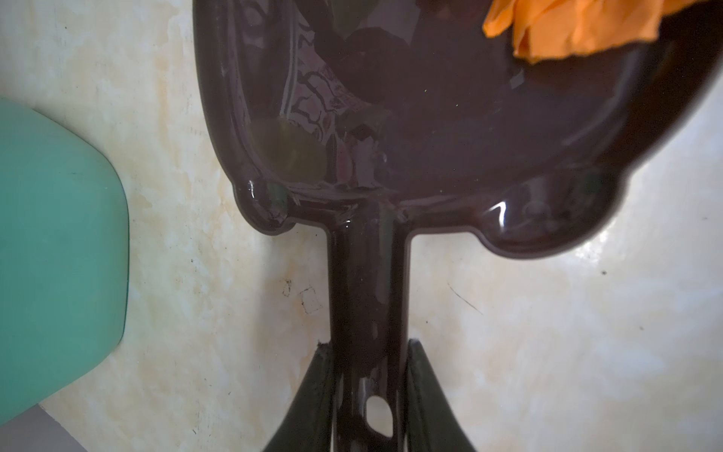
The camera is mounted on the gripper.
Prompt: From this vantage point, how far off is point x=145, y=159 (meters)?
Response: 0.165 m

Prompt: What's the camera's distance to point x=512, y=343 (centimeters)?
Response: 10.4 cm

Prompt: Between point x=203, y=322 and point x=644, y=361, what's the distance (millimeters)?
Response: 226 mm

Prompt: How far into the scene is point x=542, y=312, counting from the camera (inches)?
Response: 3.9 in

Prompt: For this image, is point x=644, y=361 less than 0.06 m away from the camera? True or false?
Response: false

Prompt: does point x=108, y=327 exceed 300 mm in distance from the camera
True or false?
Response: false

